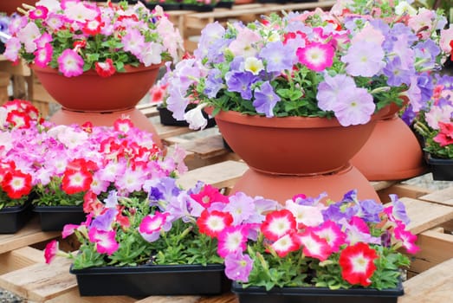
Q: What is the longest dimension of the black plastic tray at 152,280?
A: 0.25 metres
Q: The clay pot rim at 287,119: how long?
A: 0.31 metres
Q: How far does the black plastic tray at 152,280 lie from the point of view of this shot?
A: 1.91 metres
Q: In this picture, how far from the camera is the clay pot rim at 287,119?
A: 1.98 metres
